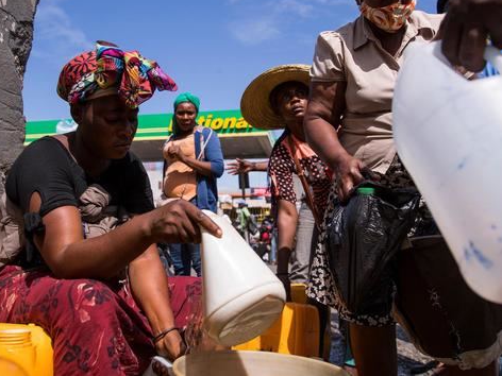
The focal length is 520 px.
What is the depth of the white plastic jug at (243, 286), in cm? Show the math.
Edges: (225, 215), (229, 346)
True size ~ 31.8 cm
Apparent size = sqrt((229 - 225)**2 + (346 - 215)**2) = 131 px
Depth = focal length * true size / apparent size = 520 * 31.8 / 131 = 126.2 cm
